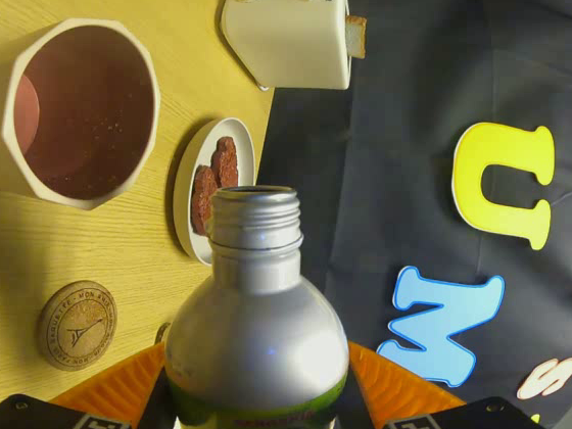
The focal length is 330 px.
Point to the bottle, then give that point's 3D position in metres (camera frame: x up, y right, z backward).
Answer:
[255,353], at (-0.046, -0.008, -0.088)

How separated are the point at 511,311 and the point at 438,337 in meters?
0.203

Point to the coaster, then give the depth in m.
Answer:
(77, 324), 0.218 m

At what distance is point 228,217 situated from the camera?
0.093 meters

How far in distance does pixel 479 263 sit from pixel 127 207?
0.710 meters

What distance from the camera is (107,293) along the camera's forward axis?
0.256m

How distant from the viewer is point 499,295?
2.131 ft

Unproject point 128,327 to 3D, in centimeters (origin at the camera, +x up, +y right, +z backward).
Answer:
(-12.9, -15.4, -28.7)

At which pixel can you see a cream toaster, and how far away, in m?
(290,32), 0.356 m

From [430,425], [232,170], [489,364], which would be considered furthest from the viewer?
[489,364]

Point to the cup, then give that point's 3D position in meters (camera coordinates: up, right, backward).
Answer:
[80, 111], at (0.059, -0.102, -0.138)

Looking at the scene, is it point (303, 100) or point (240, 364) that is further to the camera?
point (303, 100)

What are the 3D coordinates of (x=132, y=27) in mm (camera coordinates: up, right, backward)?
(194, -134, -232)

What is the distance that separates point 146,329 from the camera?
31.8 cm

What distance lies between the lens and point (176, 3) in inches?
11.08

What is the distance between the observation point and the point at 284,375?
0.087 m

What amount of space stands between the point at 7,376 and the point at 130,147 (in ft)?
0.680

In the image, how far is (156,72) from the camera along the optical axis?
0.936 feet

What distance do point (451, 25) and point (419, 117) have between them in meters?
0.360

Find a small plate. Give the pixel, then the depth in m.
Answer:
(184, 182), 0.331 m

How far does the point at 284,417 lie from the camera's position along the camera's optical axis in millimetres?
87

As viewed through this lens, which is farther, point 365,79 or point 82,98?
point 365,79
